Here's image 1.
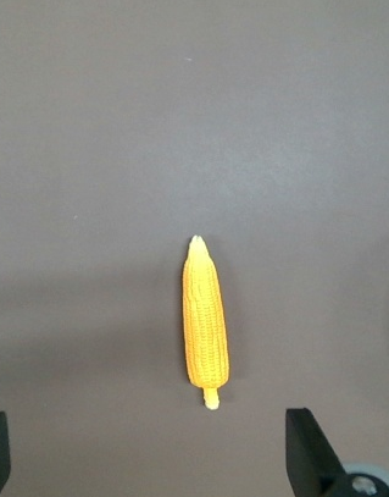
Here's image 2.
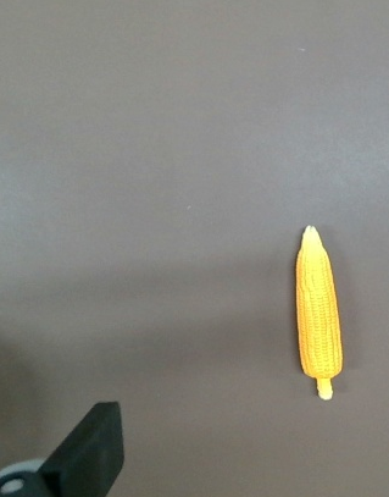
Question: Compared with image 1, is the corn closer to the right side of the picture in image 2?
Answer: yes

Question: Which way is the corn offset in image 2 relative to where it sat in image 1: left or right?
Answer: right

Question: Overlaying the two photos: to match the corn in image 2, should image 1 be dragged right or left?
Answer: right

